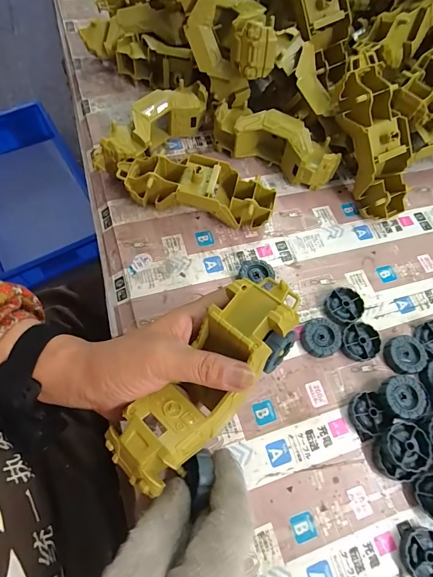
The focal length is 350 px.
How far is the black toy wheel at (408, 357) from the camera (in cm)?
35.2
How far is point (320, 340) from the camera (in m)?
0.35
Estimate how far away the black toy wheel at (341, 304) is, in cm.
37.3
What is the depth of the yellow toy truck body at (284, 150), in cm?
43.4
